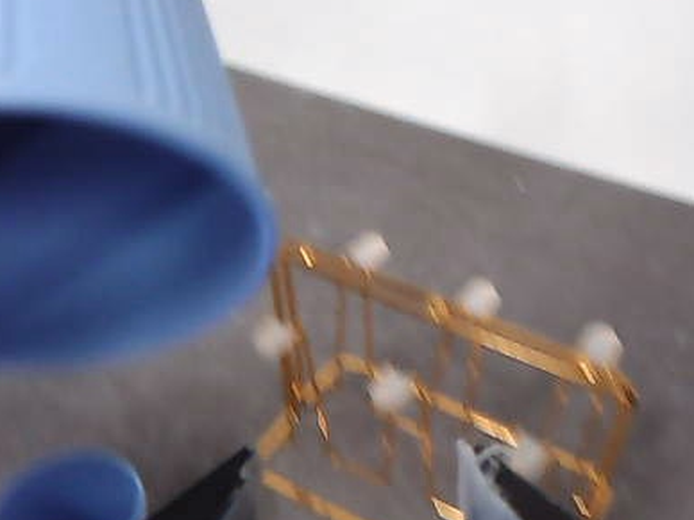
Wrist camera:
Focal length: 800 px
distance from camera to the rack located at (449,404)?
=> approx. 0.609 meters
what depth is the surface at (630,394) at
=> approx. 0.404 meters
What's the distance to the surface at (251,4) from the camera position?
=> approx. 0.942 meters
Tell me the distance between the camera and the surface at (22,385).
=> approx. 0.633 meters
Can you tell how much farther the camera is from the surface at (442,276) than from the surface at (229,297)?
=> approx. 0.563 meters
